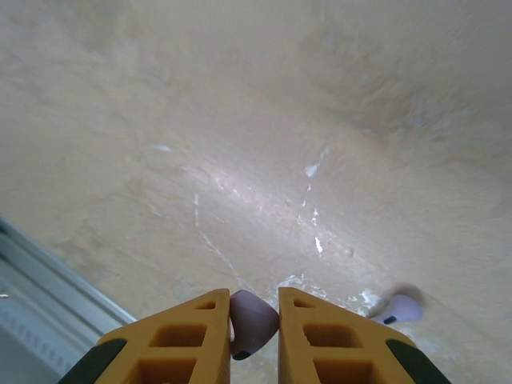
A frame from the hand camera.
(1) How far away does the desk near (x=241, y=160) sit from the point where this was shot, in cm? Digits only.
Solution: 18.6
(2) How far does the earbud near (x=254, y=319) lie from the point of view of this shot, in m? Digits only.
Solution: 0.085
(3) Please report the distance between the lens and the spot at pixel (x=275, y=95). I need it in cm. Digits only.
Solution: 16.9
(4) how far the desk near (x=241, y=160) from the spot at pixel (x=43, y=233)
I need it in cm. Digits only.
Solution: 20.0
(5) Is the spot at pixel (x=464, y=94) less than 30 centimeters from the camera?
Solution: Yes
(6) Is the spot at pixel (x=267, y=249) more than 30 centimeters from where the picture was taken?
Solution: No
